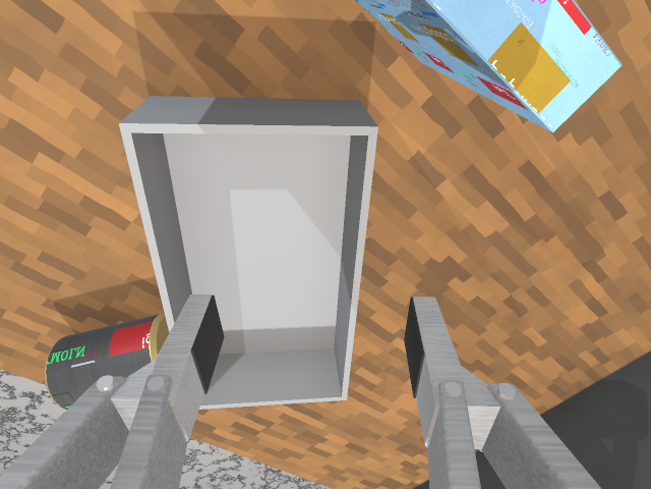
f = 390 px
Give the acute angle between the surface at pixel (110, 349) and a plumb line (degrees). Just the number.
28
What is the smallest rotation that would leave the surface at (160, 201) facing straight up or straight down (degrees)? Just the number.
90
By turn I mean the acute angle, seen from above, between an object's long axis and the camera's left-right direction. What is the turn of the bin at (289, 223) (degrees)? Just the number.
88
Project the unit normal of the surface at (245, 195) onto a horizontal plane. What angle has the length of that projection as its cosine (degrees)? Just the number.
90
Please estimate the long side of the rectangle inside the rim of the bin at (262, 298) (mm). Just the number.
276
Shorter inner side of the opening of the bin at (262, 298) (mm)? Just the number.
150
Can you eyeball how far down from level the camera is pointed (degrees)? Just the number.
56
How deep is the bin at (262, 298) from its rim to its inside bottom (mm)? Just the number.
66
